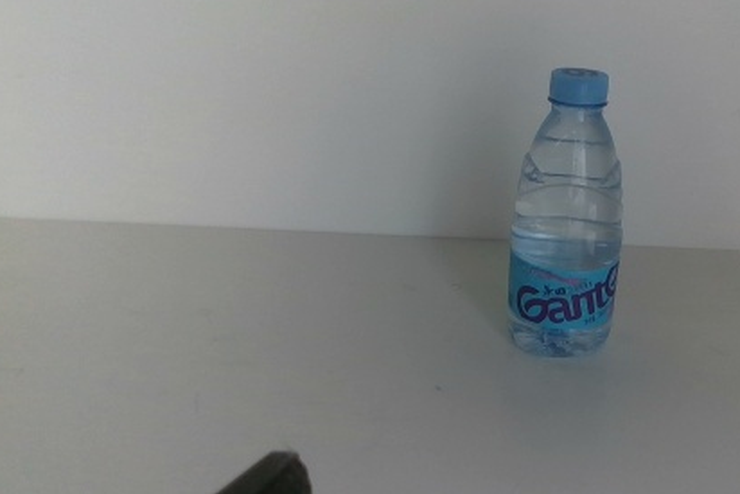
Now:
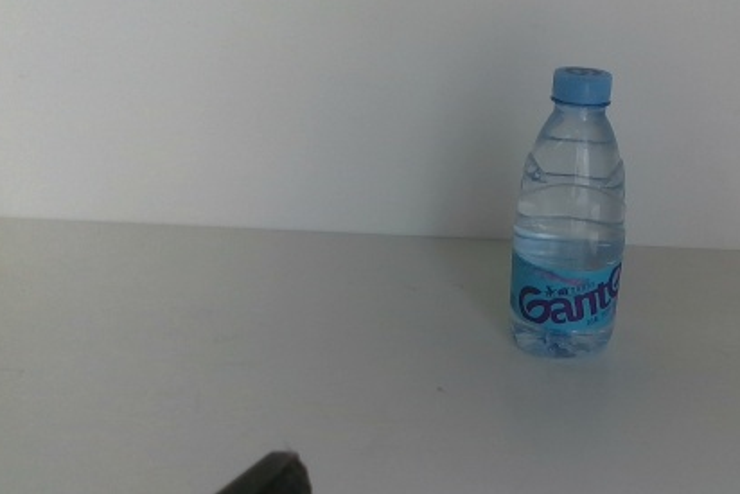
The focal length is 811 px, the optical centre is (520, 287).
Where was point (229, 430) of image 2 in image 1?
[227, 429]
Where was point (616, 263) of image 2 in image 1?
[613, 262]
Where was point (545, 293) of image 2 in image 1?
[542, 293]
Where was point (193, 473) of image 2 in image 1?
[191, 472]
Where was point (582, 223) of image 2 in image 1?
[580, 223]
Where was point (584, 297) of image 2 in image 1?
[581, 296]
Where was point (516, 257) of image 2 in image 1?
[514, 257]
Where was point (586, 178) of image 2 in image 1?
[583, 178]
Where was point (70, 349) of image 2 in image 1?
[69, 349]
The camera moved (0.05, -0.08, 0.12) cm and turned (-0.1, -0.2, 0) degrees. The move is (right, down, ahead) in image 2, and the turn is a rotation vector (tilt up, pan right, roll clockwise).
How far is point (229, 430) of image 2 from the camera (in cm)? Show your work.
Match in image 1: (227, 429)
Lens distortion: small
Corrected for the turn = (227, 429) rotated by (0.1, 0.2, 0) degrees = (230, 427)
Disparity in y = 427 - 430 = -3 px, too small to triangulate
Depth ≈ 41.7 cm
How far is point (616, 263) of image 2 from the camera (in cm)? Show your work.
Match in image 1: (613, 262)
Lens distortion: small
Corrected for the turn = (613, 262) rotated by (0.1, 0.2, 0) degrees = (616, 261)
Disparity in y = 261 - 263 = -2 px, too small to triangulate
Depth ≈ 49.4 cm
